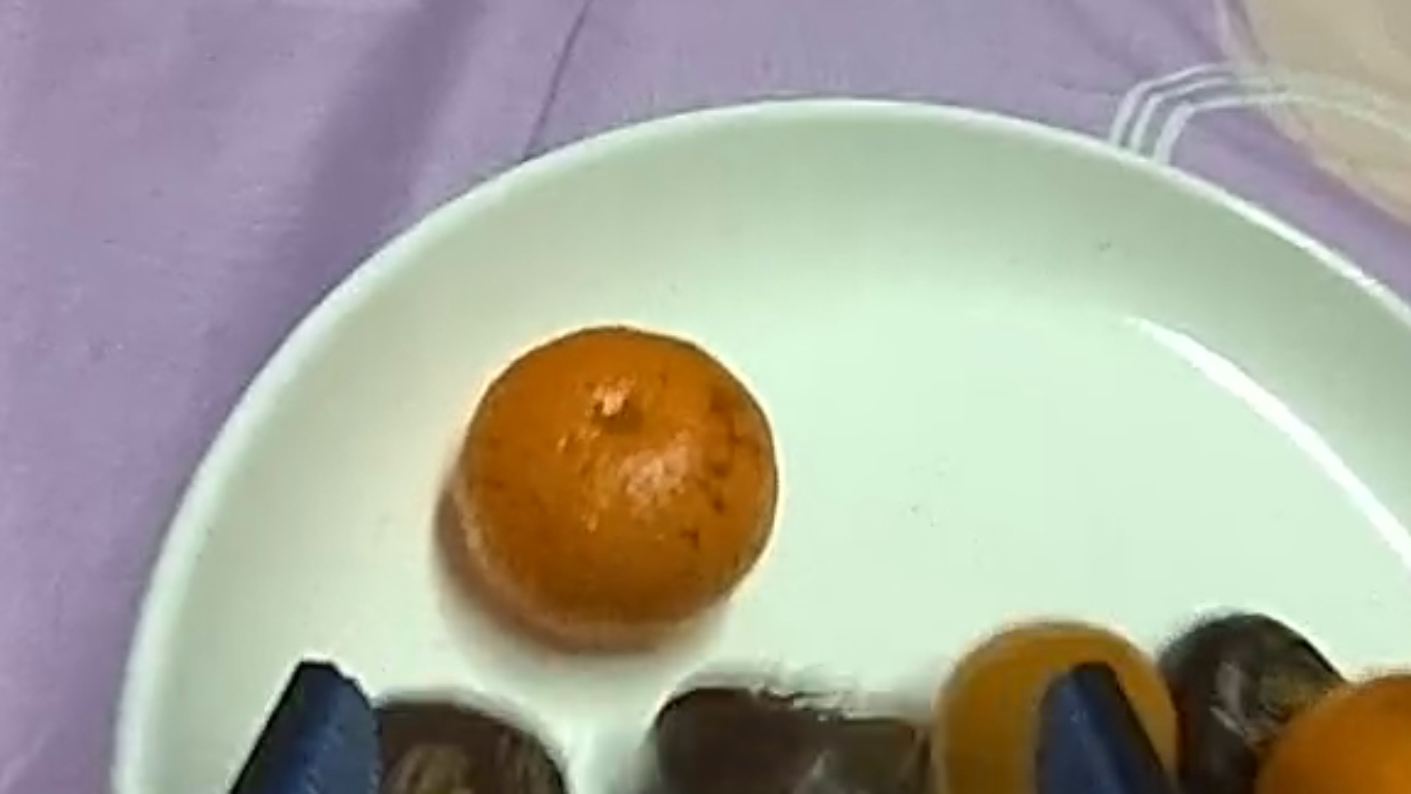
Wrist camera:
(1) Across the image, toward the lone orange seen at <616, 479>, which way does the white plate seen at <1186, 319> need to go? Left or right?
Solution: left
(2) is the lone orange seen at <616, 479> down or up from the white plate seen at <1186, 319> in the photo? one word answer
Solution: down
(3) Considering only width, is the lone orange seen at <616, 479> narrow enough to pass between fingers opened to 63mm?
Solution: Yes
